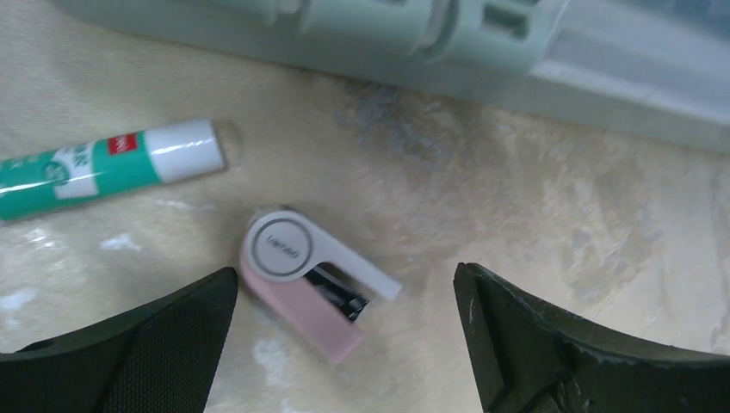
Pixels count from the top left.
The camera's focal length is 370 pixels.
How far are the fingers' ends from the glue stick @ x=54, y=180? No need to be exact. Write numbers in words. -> Ten centimetres.
